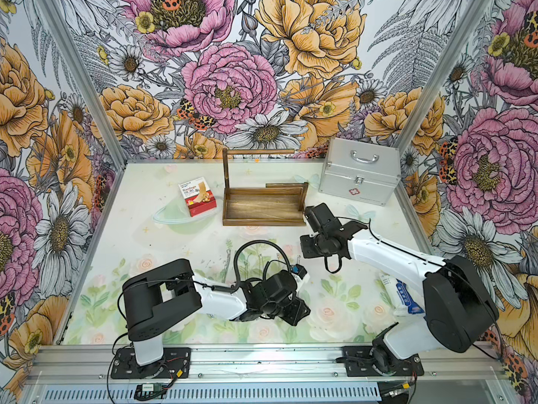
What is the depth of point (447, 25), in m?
0.865
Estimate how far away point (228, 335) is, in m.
0.808
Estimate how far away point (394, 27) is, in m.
0.866
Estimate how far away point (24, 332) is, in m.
0.728
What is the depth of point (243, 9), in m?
0.829
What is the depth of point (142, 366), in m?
0.629
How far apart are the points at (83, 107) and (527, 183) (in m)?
1.312
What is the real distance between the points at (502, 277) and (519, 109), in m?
0.435
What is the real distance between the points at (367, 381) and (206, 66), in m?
1.029
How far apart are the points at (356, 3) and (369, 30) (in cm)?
9.4
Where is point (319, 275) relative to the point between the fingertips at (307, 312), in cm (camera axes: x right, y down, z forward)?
6.0, -7.3, 10.6
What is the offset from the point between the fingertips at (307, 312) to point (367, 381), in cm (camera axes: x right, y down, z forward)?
13.5, 13.8, -8.7
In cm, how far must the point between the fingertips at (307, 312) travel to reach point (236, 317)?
28.5
